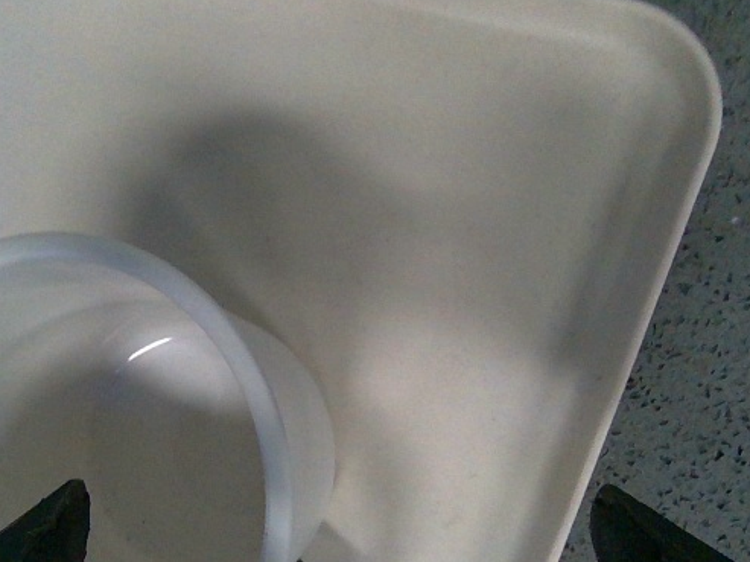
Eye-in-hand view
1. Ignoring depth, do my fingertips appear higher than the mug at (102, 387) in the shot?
No.
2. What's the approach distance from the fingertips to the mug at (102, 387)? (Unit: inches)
3.2in ahead.
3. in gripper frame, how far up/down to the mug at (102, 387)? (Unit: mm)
You'd move 28mm down.
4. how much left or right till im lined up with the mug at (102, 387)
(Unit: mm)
Probably 65mm left.
